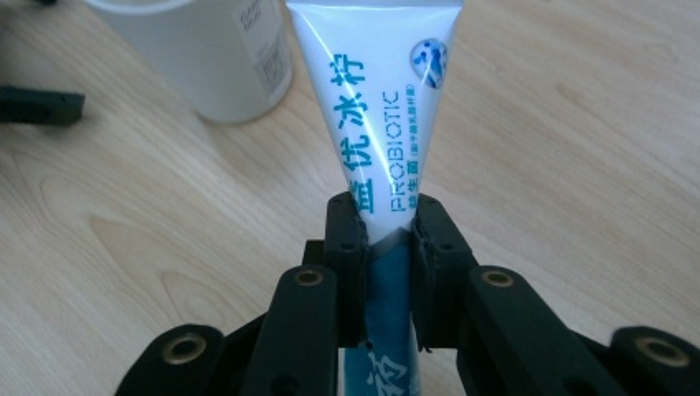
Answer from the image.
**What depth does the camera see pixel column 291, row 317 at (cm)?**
About 5.9 cm

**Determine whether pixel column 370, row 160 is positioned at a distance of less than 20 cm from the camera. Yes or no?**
Yes

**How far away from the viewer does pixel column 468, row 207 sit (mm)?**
About 199 mm

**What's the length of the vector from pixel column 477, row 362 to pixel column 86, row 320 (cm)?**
About 21.0 cm

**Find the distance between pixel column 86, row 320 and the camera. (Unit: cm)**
About 19.2 cm

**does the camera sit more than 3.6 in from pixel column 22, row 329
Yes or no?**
Yes

